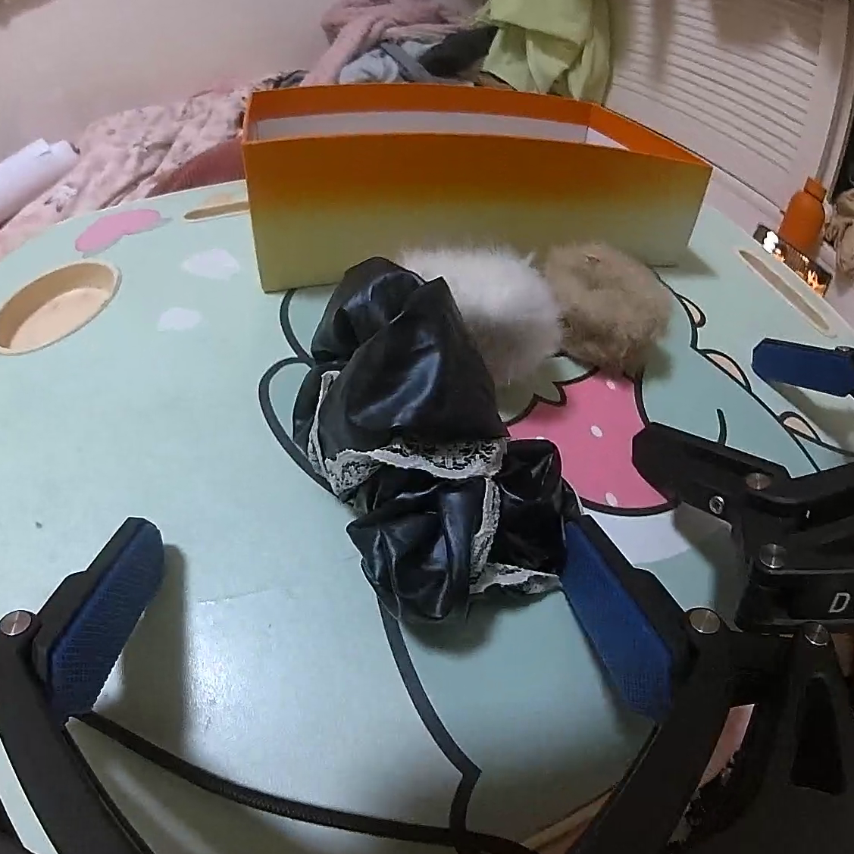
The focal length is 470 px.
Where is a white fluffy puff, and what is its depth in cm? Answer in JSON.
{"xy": [503, 298], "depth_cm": 12.1}
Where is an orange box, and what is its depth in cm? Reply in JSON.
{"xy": [351, 171], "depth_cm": 16.5}
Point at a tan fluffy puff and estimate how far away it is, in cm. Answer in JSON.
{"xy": [613, 301], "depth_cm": 14.6}
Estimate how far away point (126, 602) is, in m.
0.085
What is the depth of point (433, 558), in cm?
8.6
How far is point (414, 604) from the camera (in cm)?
8.5
